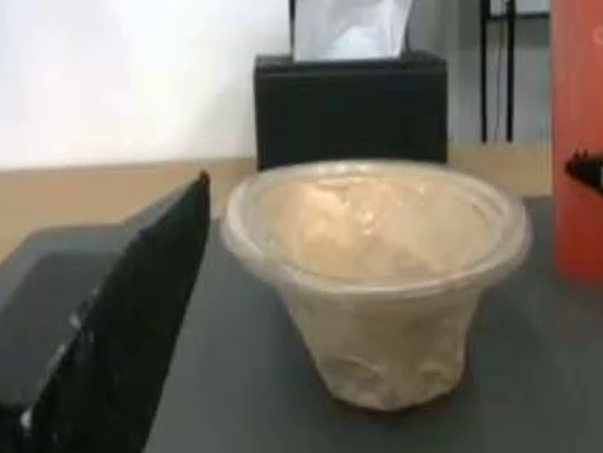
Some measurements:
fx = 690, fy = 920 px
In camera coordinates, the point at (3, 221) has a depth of 0.660 meters.
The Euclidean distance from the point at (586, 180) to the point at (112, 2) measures 0.582 meters.
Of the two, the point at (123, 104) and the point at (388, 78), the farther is the point at (123, 104).
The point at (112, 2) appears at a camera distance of 0.820 meters.
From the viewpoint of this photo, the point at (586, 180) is 0.426 meters away.
